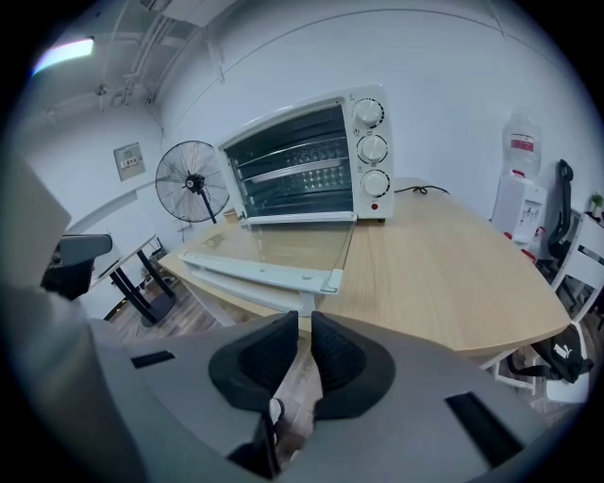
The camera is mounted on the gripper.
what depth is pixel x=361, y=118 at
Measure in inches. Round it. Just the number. 7
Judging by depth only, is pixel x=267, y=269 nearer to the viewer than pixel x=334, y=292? No.
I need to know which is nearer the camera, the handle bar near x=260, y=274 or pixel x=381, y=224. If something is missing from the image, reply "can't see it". handle bar near x=260, y=274
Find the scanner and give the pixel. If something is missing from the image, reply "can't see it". can't see it
